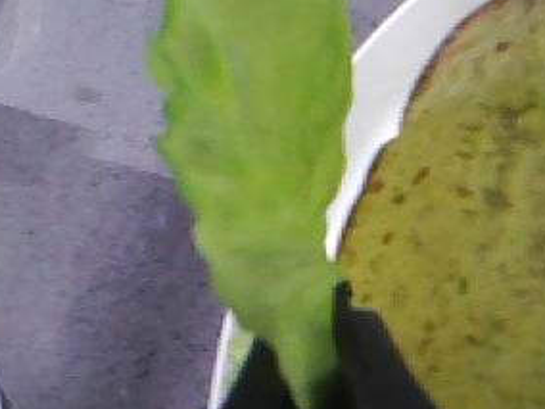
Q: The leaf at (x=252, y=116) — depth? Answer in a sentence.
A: The leaf at (x=252, y=116) sits about 10.4 centimetres away.
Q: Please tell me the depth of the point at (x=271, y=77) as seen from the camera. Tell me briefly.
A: Maybe 10.6 centimetres.
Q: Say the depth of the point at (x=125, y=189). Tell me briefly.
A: 38.4 centimetres or so.
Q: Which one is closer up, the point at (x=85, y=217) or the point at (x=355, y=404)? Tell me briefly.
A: Looks like the point at (x=355, y=404).
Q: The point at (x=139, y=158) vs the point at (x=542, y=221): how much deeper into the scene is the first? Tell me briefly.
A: About 21.7 centimetres.
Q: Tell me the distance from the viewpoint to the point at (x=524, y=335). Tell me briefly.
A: 16.2 centimetres, roughly.
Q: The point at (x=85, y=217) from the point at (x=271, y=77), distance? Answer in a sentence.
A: My estimate is 31.7 centimetres.
